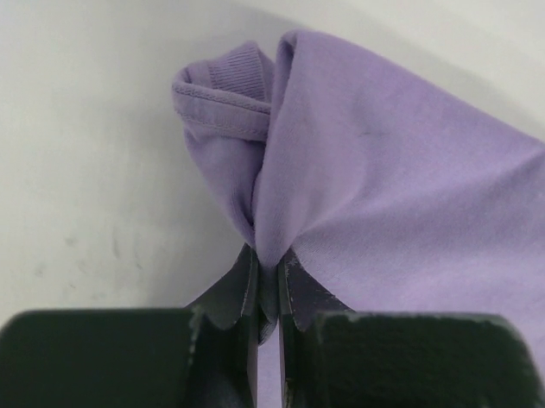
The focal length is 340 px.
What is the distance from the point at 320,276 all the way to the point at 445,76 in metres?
0.11

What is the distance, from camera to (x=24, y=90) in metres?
0.14

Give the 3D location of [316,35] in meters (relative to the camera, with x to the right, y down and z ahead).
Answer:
(0.017, -0.063, 0.127)

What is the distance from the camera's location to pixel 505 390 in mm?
29

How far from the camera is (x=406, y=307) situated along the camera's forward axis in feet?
0.60

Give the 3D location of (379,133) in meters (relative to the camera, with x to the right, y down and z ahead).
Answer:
(0.049, -0.032, 0.154)

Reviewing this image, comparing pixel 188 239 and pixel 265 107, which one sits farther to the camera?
pixel 188 239

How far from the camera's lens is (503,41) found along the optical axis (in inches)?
6.13

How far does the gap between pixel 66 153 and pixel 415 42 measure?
0.17m

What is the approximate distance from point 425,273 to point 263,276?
4.10 inches

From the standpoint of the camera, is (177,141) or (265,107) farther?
(177,141)

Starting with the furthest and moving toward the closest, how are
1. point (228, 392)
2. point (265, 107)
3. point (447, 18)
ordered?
point (447, 18)
point (265, 107)
point (228, 392)

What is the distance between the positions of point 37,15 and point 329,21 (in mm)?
120

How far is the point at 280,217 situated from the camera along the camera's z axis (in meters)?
0.14

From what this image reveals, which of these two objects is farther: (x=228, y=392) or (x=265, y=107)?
(x=265, y=107)

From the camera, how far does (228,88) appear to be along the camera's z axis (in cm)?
12.7

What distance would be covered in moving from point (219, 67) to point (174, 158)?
51mm

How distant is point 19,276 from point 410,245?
0.648 ft

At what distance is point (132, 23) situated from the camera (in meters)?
0.14

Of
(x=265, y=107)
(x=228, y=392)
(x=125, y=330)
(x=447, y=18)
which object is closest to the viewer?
(x=125, y=330)

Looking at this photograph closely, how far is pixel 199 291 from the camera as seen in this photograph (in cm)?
17.6

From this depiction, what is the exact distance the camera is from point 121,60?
0.14 m

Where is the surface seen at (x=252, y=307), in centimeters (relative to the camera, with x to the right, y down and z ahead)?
(-0.5, 2.4, 7.9)
